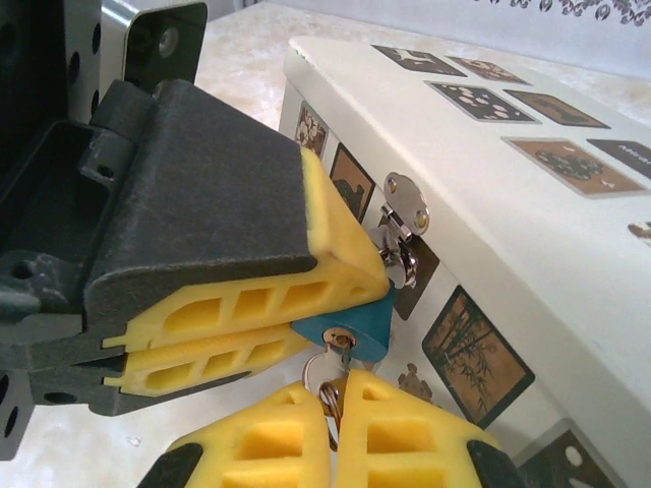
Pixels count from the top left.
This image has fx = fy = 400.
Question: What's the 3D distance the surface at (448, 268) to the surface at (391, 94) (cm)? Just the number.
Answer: 7.9

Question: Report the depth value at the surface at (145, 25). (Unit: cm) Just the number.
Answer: 11.5

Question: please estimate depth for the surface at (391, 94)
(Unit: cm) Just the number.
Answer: 15.0

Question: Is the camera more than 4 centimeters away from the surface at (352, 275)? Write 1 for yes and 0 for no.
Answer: 1

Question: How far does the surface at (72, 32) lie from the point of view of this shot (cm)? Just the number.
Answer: 7.1

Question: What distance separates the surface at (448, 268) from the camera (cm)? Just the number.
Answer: 10.3

